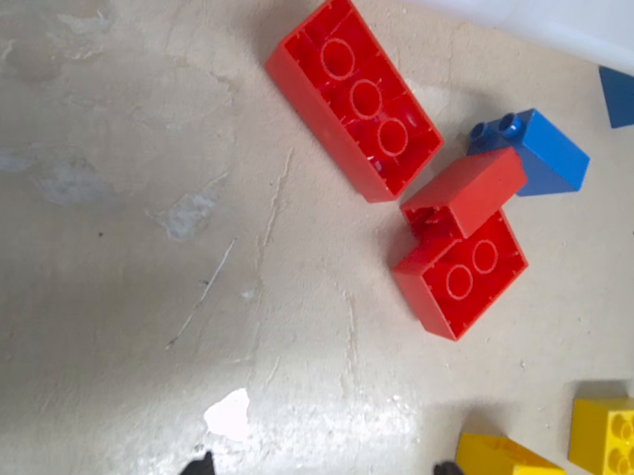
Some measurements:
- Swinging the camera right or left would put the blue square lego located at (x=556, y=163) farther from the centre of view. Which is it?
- Left.
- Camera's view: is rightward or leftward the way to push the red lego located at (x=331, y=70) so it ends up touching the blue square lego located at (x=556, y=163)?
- Rightward.
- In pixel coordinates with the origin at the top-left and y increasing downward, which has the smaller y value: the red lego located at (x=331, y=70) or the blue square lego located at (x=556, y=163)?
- The red lego.
